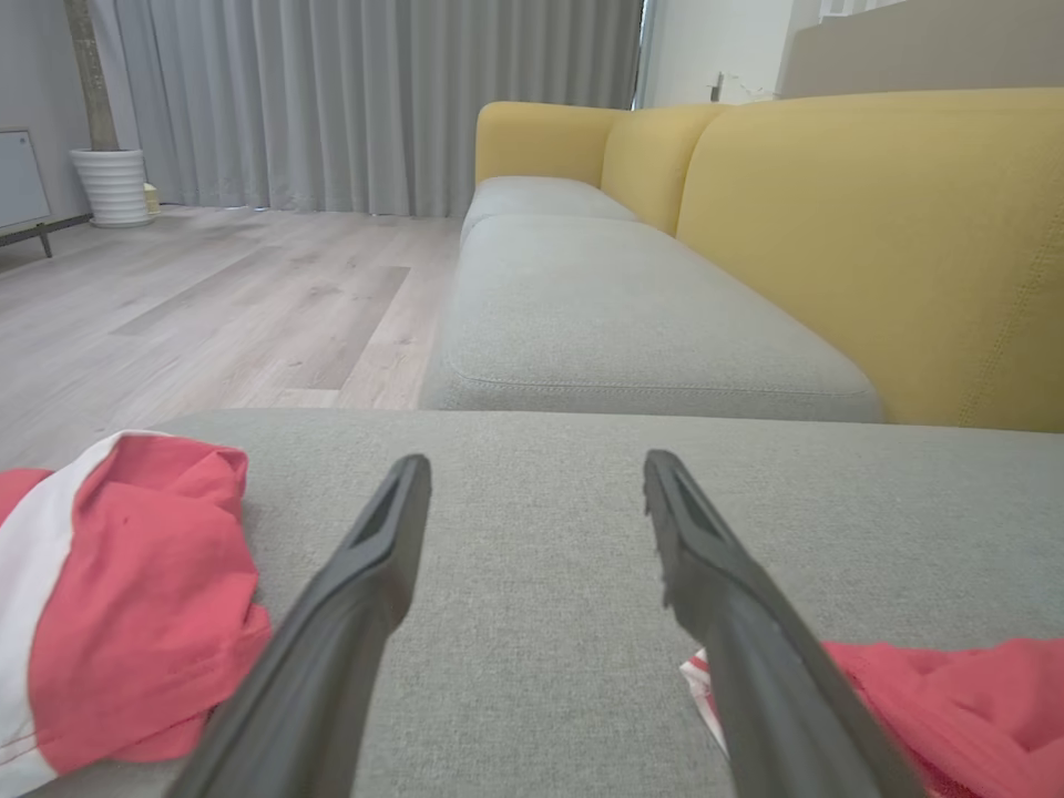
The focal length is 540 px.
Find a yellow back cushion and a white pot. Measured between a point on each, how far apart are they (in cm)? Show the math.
Yellow back cushion: at (653, 136), depth ≈ 179.9 cm
White pot: at (112, 170), depth ≈ 264.0 cm
Difference across the image ≈ 254.2 cm
Depth difference = 264.0 - 179.9 = 84.1 cm
Total distance = √(difference across the image² + depth difference²) = √(254.2² + 84.1²) = 267.8 cm
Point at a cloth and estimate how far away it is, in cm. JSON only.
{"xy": [48, 630], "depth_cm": 18.8}
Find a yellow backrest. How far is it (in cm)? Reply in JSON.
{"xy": [989, 234], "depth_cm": 57.0}
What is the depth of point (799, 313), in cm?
91.6
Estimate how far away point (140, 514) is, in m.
0.235
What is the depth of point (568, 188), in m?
2.207
